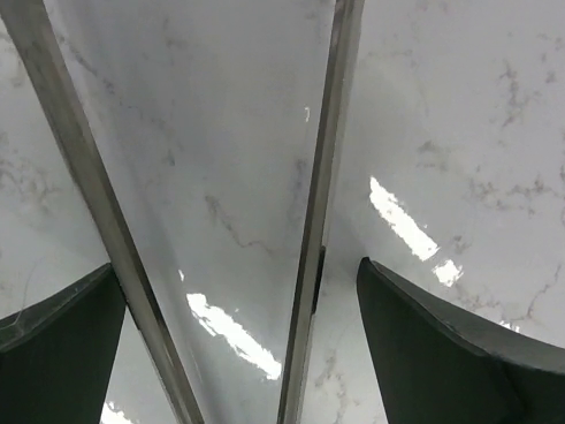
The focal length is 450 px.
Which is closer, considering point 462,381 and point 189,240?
point 462,381

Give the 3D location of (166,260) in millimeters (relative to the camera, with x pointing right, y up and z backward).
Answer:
(-40, -17, -151)

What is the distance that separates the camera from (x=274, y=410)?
6.66 inches

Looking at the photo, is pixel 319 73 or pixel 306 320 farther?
pixel 306 320

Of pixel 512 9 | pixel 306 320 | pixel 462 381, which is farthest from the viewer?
pixel 306 320

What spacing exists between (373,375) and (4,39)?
0.166 metres

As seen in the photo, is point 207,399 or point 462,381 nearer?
point 462,381

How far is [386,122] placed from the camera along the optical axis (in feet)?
0.468

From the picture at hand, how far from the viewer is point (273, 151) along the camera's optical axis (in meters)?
0.143

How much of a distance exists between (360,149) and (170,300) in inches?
3.22

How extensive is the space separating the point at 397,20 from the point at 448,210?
62mm

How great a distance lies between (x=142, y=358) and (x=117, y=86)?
0.096 meters

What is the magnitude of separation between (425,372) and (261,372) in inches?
3.17

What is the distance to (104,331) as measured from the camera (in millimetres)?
121

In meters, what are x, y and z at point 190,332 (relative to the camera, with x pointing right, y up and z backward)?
(-0.033, -0.043, -0.158)

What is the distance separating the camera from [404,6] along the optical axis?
0.134 meters

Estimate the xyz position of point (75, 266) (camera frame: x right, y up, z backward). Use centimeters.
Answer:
(-7.1, -1.9, -14.9)

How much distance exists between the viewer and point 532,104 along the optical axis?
0.144 metres

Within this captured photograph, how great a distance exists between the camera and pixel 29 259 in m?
0.148

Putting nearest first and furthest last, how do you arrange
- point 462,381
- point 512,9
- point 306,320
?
point 462,381 < point 512,9 < point 306,320

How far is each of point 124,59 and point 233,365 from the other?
0.111 metres

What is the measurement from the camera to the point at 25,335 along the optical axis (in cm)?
8.3

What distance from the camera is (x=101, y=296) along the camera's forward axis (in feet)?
0.391
